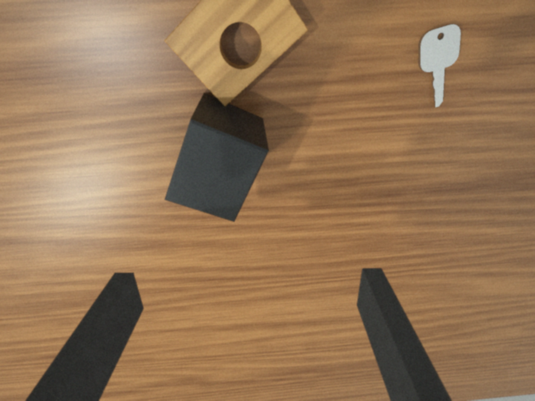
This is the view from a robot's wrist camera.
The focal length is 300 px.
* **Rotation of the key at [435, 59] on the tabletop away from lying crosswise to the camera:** 75°
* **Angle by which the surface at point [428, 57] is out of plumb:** 90°
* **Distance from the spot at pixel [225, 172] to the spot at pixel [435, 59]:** 6.0in
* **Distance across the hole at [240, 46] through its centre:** 0.9in
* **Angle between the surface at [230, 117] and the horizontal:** 90°
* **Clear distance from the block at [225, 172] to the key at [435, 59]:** 4.2in
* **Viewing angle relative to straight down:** 32°
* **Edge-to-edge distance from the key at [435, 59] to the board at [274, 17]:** 2.9in
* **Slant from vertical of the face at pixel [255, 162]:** 88°
